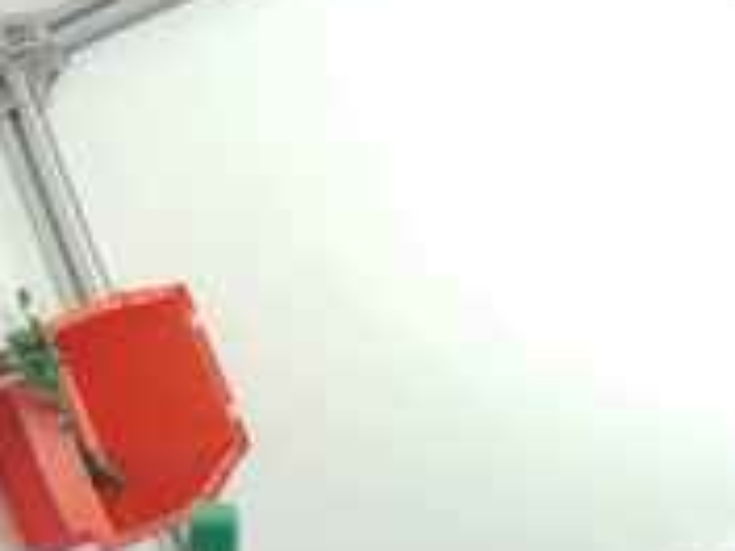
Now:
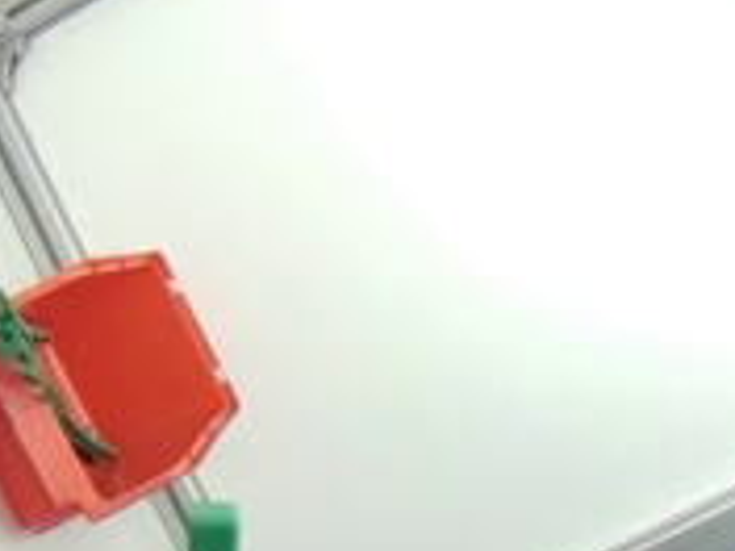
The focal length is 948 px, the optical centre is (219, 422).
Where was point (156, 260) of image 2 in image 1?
[180, 293]
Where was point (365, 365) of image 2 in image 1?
[373, 411]
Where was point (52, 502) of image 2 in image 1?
[65, 530]
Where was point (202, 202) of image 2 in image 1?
[229, 235]
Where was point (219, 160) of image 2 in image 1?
[247, 195]
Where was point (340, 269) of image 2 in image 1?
[357, 314]
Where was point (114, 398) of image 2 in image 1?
[127, 426]
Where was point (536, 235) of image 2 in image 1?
[553, 299]
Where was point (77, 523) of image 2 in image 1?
out of view
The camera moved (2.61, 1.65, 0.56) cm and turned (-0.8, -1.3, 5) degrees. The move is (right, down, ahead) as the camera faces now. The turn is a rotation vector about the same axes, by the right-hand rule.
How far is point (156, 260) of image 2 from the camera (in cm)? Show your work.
Same point in image 1: (180, 293)
Lens distortion: small
Without the rotation = (180, 293) rotated by (0.8, 1.3, -5) degrees = (190, 283)
Parallax in x = 190 - 156 = 34 px
Pixels from centre = 190 - 219 = -29 px
Depth = (focal length * move right - pixels from centre * move ahead) / parallax = (948 * 2.61 - (-29) * 0.56) / 34 = (2474.28 - (-16.24)) / 34 = 2490.52 / 34 = 73.3 cm
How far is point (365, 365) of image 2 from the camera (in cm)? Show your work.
Same point in image 1: (373, 411)
Lens distortion: small
Without the rotation = (373, 411) rotated by (0.8, 1.3, -5) degrees = (393, 383)
Parallax in x = 393 - 365 = 28 px
Pixels from centre = 393 - 219 = 174 px
Depth = (focal length * move right - pixels from centre * move ahead) / parallax = (948 * 2.61 - 174 * 0.56) / 28 = (2474.28 - 97.44) / 28 = 2376.84 / 28 = 84.9 cm
